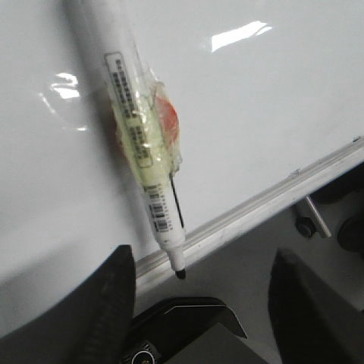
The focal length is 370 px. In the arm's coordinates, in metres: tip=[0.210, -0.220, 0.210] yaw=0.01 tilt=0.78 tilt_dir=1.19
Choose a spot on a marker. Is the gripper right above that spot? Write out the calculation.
Marker: at (134, 129)
Where the gripper would land: (142, 282)
Offset right in the image ≈ -0.021 m
Offset up in the image ≈ 0.056 m
Image right, in the arm's axes = (cos(yaw), sin(yaw)) = (cos(0.01), sin(0.01)) = (1.000, 0.010)
Image up, in the arm's axes = (-sin(yaw), cos(yaw)) = (-0.010, 1.000)
Move = offset right × image right + offset up × image up = -0.021 × (1.000, 0.010) + 0.056 × (-0.010, 1.000) = (-0.022, 0.056) m
New position = tip + move = (0.210, -0.220) + (-0.022, 0.056) = (0.188, -0.164) m
Distance to move = √((-0.022)² + 0.056²) = 0.060 m
Lined up (within 0.02 m)? 0.060 ≥ 0.02, so no
